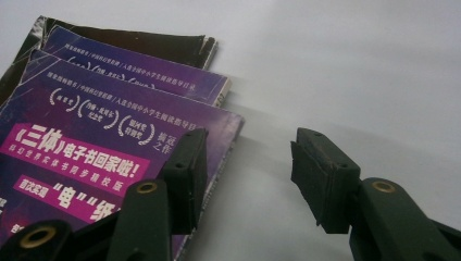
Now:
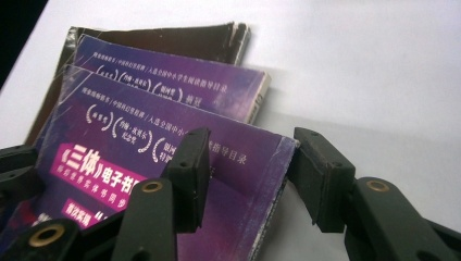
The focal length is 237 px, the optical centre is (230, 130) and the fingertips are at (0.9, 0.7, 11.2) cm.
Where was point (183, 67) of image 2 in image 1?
[157, 67]
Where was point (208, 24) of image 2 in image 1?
[181, 34]
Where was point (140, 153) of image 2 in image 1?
[106, 129]
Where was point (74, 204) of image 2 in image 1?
[29, 180]
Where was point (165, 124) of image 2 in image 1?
[132, 104]
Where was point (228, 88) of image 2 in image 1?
[196, 87]
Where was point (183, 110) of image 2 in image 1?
[148, 92]
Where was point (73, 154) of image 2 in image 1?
[30, 134]
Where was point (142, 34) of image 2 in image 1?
[118, 34]
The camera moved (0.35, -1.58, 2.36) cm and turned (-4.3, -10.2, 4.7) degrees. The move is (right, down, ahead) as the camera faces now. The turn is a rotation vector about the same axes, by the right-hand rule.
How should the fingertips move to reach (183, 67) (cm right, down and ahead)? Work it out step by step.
Match in image 1: (157, 67)
Lens distortion: small, but the shift is too small to rely on once the turn is undone
Estimated depth ≈ 15.0 cm
Right of the camera = (x − centre x) × depth ÷ focal length = (183 − 230) × 15.0 ÷ 237 = -3.0 cm
Down from the camera = (y − centre y) × depth ÷ focal length = (67 − 130) × 15.0 ÷ 237 = -4.0 cm
From the fingertips = (right, down, depth) − fingertips = (-3.0, -4.0, 15.0) − (0.9, 0.7, 11.2) = (-3.9, -4.7, 3.8) cm
Would the fingertips close on that exact spot? no
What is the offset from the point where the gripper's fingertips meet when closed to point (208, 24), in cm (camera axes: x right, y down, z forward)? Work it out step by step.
Match in image 1: (181, 34)
Lens distortion: small
Without the rotation = (181, 34) rotated by (4.3, 10.2, -4.7) degrees = (215, 18)
Disparity in x = 215 − 208 = 7 px, too small to triangulate
Estimated depth ≈ 17.3 cm
Right of the camera = (x − centre x) × depth ÷ focal length = (208 − 230) × 17.3 ÷ 237 = -1.6 cm
Down from the camera = (y − centre y) × depth ÷ focal length = (24 − 130) × 17.3 ÷ 237 = -7.7 cm
From the fingertips = (right, down, depth) − fingertips = (-1.6, -7.7, 17.3) − (0.9, 0.7, 11.2) = (-2.5, -8.4, 6.1) cm
Would the fingertips close on that exact spot? no
